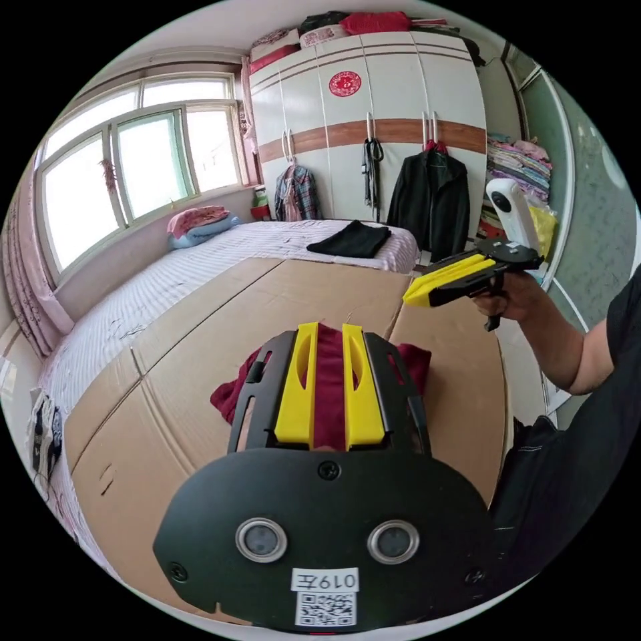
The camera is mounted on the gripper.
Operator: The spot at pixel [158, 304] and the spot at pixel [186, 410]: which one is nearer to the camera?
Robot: The spot at pixel [186, 410]
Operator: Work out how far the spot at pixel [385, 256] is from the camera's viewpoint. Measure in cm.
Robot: 93.3 centimeters
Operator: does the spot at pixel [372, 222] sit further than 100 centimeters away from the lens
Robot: Yes
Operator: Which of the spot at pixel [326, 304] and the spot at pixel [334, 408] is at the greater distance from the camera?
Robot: The spot at pixel [326, 304]
